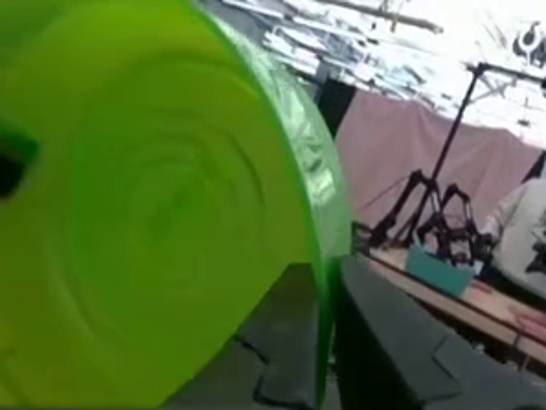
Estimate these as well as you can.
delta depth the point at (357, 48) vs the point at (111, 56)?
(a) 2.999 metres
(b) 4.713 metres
b

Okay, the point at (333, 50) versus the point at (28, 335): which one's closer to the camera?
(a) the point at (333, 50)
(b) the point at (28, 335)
b

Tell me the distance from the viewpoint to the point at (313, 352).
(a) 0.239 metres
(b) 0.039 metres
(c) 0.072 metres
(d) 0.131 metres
c

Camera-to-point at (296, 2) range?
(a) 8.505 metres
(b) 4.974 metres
b

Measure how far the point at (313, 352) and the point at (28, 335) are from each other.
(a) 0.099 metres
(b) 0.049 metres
a

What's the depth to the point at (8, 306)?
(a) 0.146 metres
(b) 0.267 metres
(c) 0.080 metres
a

